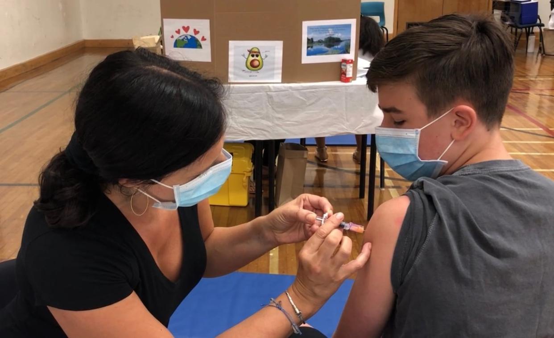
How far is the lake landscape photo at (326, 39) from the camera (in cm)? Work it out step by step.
Endpoints: (306, 40), (351, 38)
Actual size: about 24.4 cm
Apparent size = sqrt((351 - 306)^2 + (40 - 38)^2) = 45 px
Focal length: about 480 px
Depth = focal length * actual size / apparent size = 480 * 24.4 / 45 = 260.3 cm
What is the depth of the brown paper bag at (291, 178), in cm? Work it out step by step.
Endpoints: (292, 142), (285, 203)
Actual size: about 38.7 cm
Apparent size = sqrt((292 - 285)^2 + (203 - 142)^2) = 61 px
Depth = focal length * actual size / apparent size = 480 * 38.7 / 61 = 304.5 cm
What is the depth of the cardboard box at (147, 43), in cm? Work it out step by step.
Endpoints: (133, 45), (161, 45)
Actual size: about 29.9 cm
Apparent size = 161 - 133 = 28 px
Depth = focal length * actual size / apparent size = 480 * 29.9 / 28 = 512.6 cm
